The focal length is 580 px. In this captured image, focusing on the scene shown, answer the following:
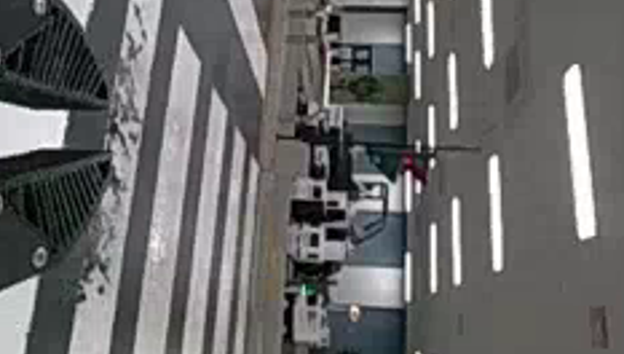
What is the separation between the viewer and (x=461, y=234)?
27.738ft

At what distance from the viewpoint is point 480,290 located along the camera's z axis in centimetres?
726.8

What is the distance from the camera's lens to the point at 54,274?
6.927ft

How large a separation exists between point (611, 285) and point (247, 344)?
154.29 inches

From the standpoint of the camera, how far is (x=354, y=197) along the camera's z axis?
437.79 inches

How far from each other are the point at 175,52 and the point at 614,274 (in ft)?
9.834

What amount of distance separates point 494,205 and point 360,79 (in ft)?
29.402

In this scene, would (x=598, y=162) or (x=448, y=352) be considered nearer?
(x=598, y=162)

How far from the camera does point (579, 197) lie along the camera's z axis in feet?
13.715

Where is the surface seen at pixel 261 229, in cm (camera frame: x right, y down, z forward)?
(-60.6, 60.4, 691.8)

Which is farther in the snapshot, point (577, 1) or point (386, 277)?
point (386, 277)

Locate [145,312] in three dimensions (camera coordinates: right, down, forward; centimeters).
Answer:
(-88.1, 71.1, 311.6)

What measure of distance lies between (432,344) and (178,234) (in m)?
8.057

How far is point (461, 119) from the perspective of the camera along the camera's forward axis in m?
8.539

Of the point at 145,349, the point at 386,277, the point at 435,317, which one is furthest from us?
the point at 386,277

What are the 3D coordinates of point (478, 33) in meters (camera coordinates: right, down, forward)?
(2.193, -1.906, 7.641)

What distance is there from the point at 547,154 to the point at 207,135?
283.5 cm

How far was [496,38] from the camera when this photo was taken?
6709 mm

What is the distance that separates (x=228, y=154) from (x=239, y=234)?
1.004 meters

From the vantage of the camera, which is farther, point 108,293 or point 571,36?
point 571,36

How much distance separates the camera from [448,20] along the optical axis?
378.82 inches

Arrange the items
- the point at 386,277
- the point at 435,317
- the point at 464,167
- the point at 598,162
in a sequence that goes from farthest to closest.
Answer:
the point at 386,277
the point at 435,317
the point at 464,167
the point at 598,162

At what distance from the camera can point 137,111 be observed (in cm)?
283.9
